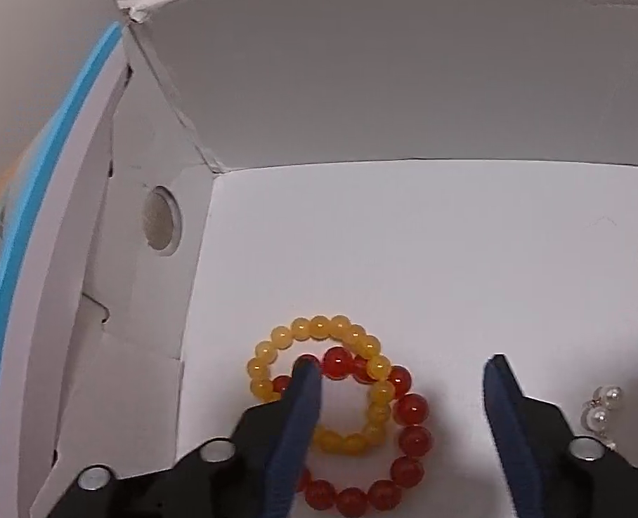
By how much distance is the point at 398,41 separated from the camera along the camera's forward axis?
16.4 cm

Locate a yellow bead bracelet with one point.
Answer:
(320, 328)

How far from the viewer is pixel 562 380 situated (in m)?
0.167

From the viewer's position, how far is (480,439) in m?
0.165

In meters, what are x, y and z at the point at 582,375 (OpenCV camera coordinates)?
(0.118, 0.054, 0.166)

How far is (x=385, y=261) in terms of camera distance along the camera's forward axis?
0.210 meters

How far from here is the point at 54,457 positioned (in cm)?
11.6

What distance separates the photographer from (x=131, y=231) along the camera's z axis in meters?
0.177

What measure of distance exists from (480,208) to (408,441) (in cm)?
12.3

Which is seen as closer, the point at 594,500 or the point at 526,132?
the point at 594,500

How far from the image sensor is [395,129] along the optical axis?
0.213 m

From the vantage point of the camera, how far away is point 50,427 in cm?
11.6

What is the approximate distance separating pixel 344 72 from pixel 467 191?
91mm

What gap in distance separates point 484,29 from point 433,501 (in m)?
0.201

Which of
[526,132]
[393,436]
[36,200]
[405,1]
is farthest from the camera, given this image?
[526,132]

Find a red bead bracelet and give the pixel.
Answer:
(413, 442)

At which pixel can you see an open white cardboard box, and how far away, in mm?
(440, 88), 184 mm

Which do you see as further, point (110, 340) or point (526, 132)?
point (526, 132)

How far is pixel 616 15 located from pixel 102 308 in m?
0.240

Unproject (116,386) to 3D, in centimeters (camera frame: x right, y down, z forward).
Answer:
(-8.5, 5.0, 15.8)
